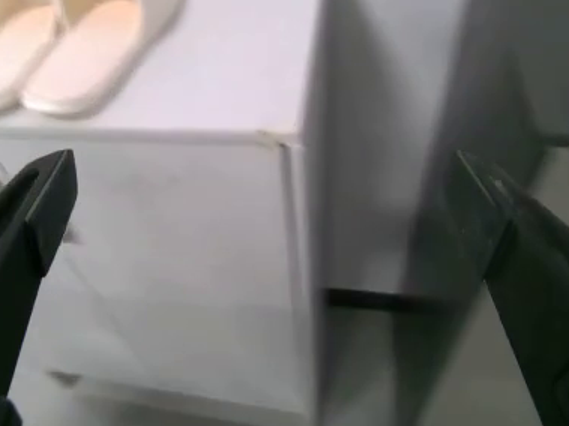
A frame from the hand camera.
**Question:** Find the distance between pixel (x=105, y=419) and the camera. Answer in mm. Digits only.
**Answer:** 894

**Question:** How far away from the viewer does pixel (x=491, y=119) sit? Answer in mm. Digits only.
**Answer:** 412

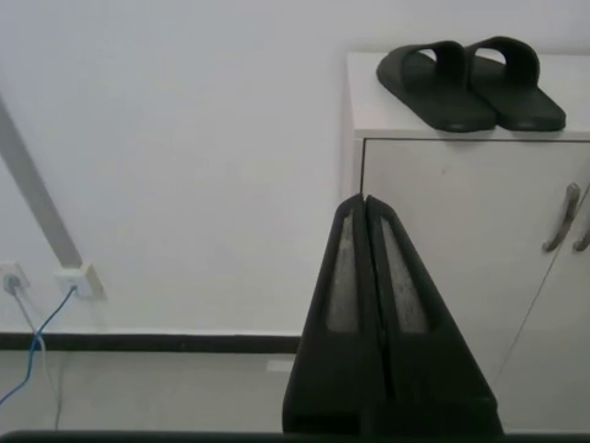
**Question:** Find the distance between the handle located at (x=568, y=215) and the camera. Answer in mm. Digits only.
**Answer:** 376

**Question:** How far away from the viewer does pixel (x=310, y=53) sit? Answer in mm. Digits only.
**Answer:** 561

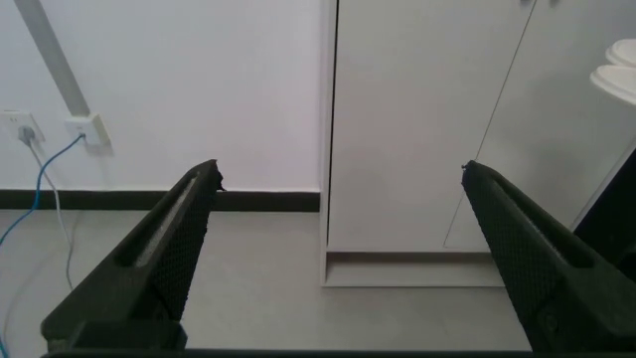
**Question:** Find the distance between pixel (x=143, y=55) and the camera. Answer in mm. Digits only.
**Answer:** 633

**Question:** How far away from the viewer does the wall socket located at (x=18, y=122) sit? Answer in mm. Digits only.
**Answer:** 709

